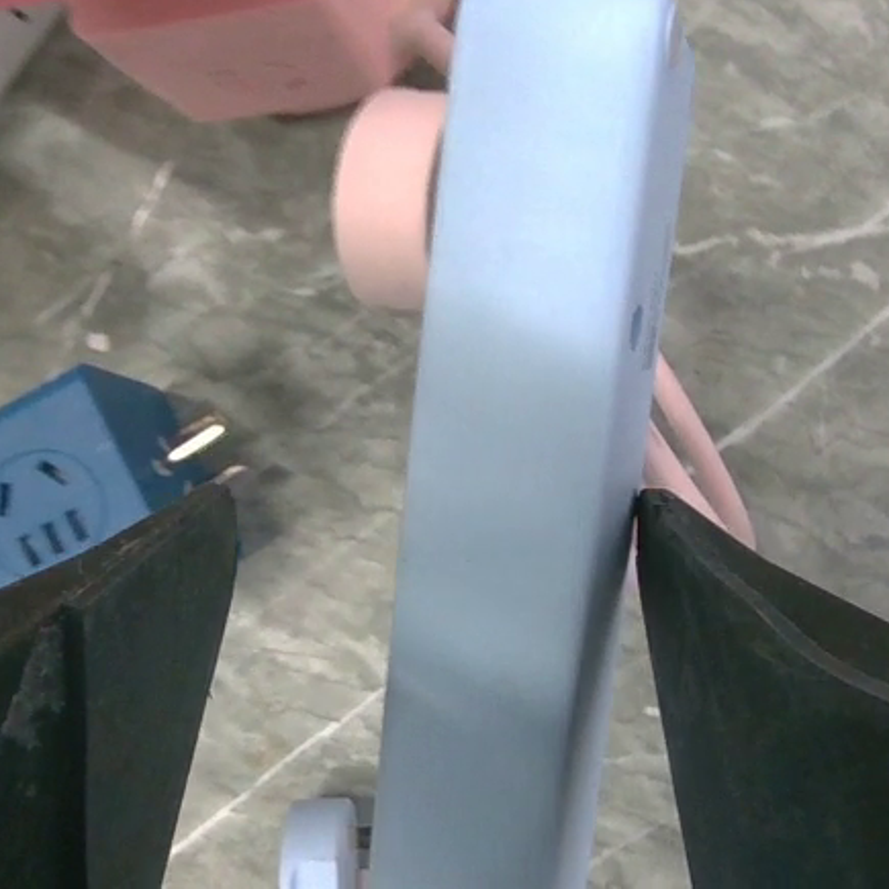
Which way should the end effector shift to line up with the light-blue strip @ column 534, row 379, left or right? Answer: Right, as far as I can tell.
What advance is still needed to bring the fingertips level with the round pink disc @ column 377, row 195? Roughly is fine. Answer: Looks like 2cm.
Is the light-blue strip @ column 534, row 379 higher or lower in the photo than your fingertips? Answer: In the photo, the light-blue strip @ column 534, row 379 appears higher than the fingertips.
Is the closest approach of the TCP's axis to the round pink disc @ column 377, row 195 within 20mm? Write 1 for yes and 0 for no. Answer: 0
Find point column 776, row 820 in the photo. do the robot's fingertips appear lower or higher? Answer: The robot's fingertips are higher in the photo.
